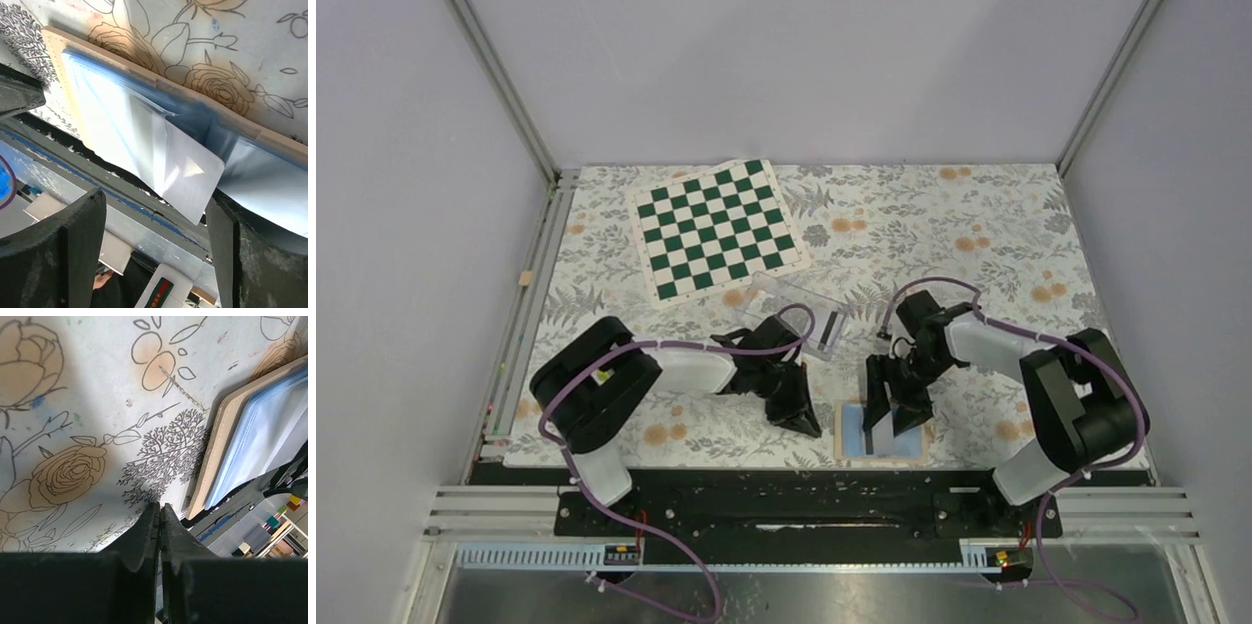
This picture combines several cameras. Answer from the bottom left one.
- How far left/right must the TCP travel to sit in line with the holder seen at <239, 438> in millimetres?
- right 40 mm
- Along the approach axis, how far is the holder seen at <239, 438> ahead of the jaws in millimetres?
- 20 mm
